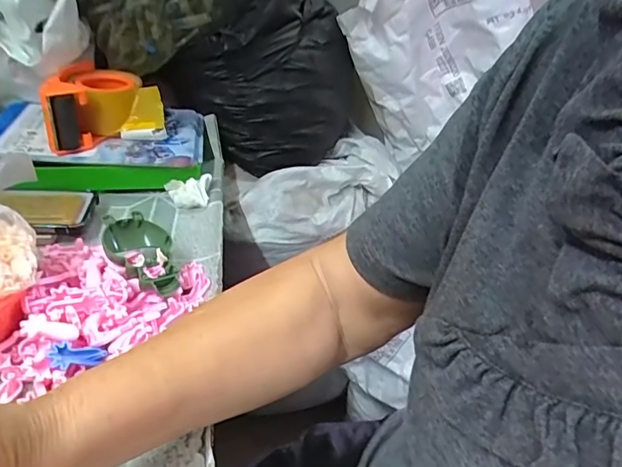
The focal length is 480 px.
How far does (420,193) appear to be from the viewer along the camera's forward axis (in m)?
0.290

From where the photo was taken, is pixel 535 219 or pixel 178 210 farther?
pixel 178 210

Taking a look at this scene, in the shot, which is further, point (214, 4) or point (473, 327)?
point (214, 4)

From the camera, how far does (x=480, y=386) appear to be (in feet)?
0.766

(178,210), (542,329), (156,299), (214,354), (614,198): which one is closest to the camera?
(614,198)

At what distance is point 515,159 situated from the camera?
0.236 m

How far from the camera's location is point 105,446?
0.230 metres

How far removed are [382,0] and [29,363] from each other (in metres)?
0.638

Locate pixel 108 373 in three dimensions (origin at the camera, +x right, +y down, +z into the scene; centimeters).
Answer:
(-10.3, 7.1, 24.6)

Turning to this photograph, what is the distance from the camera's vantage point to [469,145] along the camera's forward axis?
261mm

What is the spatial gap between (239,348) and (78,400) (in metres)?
0.091

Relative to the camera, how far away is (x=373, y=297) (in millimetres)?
324

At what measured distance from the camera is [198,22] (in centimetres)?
58.8

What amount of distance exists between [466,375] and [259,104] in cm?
53.3

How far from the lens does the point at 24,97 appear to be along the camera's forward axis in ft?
2.112

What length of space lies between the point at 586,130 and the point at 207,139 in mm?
537

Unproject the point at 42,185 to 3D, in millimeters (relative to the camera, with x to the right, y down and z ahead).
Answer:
(-303, -55, 545)

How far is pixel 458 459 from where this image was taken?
0.769 feet

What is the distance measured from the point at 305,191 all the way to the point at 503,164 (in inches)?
19.85

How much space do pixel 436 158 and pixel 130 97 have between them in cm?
43.0

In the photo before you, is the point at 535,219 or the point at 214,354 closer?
the point at 535,219

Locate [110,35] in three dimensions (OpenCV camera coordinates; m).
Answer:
(-0.249, -0.246, 0.597)

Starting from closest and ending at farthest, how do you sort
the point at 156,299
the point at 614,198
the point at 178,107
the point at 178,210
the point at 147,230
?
the point at 614,198 → the point at 156,299 → the point at 147,230 → the point at 178,210 → the point at 178,107
